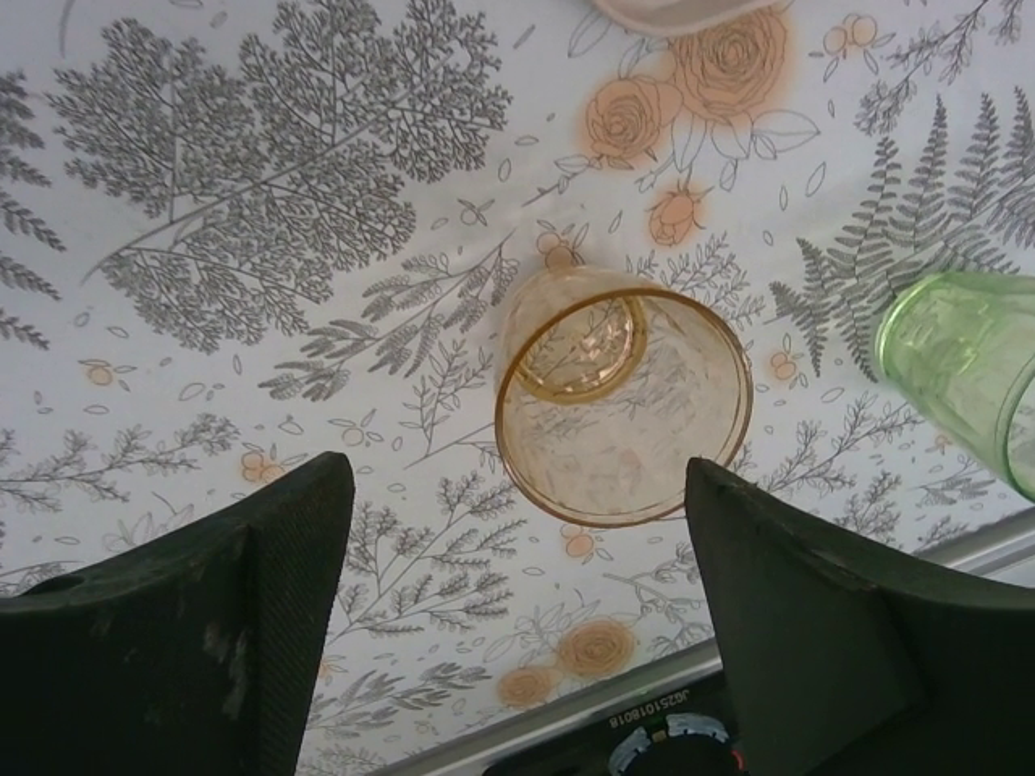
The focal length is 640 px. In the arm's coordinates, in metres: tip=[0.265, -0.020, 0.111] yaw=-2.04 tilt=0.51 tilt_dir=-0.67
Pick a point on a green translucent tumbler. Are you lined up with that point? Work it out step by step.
Green translucent tumbler: pixel (958, 335)
Going straight down, the gripper lands at: (507, 422)
Gap right in the picture ≈ 0.161 m
Gap up in the picture ≈ 0.008 m
Picture right, in the arm's axes = (cos(yaw), sin(yaw)) = (cos(-2.04), sin(-2.04)) = (-0.452, -0.892)
Picture up, in the arm's axes = (-sin(yaw), cos(yaw)) = (0.892, -0.452)
Move = gap right * picture right + gap up * picture up = 0.161 * (-0.452, -0.892) + 0.008 * (0.892, -0.452) = (-0.066, -0.147) m
New position = tip + move = (0.265, -0.020) + (-0.066, -0.147) = (0.199, -0.167) m
Distance to move = sqrt((-0.066)^2 + (-0.147)^2) = 0.161 m
Lined up (within 0.02 m)? 0.161 >= 0.02, so no
